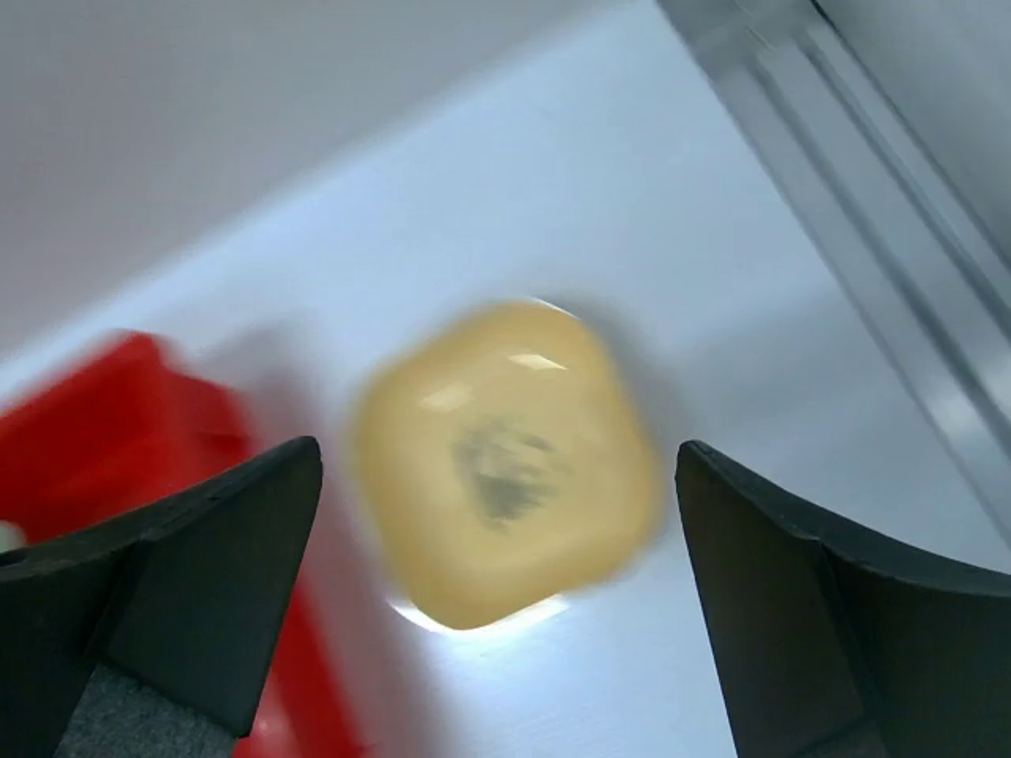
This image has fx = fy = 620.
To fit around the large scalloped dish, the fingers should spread 14.3 centimeters.
